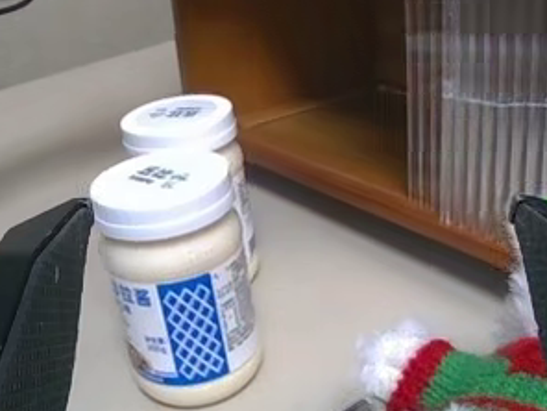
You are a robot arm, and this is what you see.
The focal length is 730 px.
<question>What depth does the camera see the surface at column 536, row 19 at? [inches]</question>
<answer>About 10.6 inches</answer>
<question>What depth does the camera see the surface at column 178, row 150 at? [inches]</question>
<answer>About 12.4 inches</answer>
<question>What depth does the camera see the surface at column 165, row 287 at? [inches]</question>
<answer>About 11.1 inches</answer>
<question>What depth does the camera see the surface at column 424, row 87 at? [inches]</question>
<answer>About 12.8 inches</answer>
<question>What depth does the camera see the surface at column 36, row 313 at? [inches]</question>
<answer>About 3.3 inches</answer>
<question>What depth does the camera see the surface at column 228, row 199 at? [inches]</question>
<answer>About 11.4 inches</answer>
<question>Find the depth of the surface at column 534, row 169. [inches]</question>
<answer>About 11.7 inches</answer>
